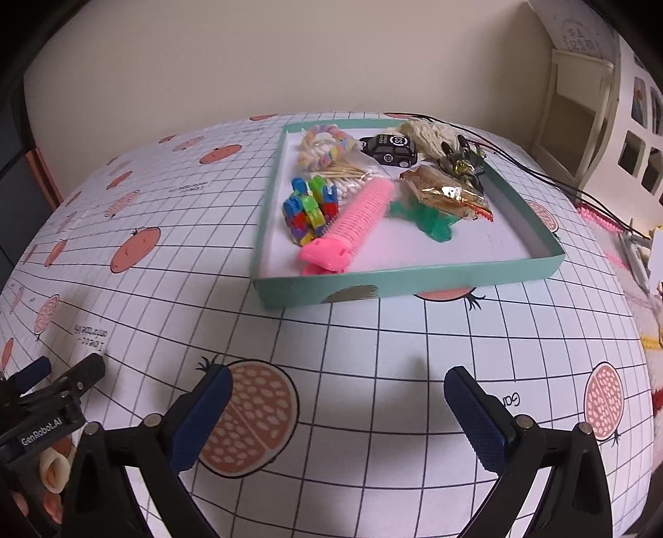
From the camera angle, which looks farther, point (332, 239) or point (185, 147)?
point (185, 147)

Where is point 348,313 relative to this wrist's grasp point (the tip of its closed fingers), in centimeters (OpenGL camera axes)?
(0.6, 2.3, -2.4)

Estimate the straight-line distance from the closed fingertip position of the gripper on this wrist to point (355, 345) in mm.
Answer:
17

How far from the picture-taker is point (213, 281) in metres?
0.173

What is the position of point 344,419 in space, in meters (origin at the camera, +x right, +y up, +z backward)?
(0.005, -0.063, -0.117)

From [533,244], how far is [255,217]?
0.256 meters

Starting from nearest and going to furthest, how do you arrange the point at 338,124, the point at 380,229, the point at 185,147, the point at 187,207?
1. the point at 380,229
2. the point at 187,207
3. the point at 338,124
4. the point at 185,147

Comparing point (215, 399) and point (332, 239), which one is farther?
point (332, 239)

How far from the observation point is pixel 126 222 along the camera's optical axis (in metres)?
0.243

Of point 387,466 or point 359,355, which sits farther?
point 359,355

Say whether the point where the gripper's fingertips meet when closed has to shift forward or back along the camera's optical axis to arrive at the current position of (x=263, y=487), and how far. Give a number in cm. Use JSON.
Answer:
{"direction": "back", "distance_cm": 3.5}

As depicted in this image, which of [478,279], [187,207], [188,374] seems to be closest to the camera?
[188,374]

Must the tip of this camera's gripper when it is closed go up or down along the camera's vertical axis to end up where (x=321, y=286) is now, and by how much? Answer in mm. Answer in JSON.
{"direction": "up", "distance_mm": 40}

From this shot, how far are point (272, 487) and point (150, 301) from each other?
16.2 cm

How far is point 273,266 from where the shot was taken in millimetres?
176

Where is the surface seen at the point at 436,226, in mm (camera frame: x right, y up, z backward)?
(76, 50, -180)

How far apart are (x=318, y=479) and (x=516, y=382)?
12.4cm

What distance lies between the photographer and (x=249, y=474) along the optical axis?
98mm

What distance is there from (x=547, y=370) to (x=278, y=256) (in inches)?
8.16

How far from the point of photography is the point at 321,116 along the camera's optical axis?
41.6 centimetres

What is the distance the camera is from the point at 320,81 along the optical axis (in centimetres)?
40.9

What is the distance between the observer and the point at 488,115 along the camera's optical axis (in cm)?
40.0

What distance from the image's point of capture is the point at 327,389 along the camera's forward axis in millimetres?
126

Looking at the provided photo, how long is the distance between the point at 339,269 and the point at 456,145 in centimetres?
25.2

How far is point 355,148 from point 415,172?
0.059 m

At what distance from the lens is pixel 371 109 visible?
44.6 cm

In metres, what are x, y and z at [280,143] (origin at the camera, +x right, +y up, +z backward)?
(-0.067, 0.181, -0.267)
